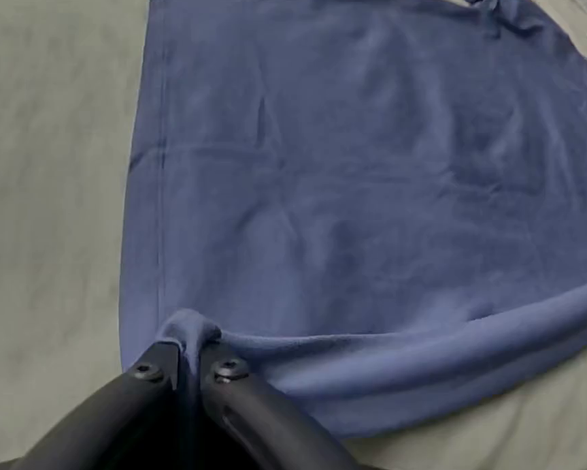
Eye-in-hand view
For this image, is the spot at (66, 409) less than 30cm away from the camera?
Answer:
yes
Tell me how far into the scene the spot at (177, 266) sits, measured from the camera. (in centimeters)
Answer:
18.9cm
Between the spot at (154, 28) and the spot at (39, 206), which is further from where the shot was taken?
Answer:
the spot at (154, 28)
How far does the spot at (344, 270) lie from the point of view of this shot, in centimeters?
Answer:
21.2cm
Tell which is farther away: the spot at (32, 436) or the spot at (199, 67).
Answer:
the spot at (199, 67)
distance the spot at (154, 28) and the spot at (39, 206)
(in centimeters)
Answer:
19.9cm
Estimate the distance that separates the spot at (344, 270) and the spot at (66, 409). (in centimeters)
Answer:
15.5cm
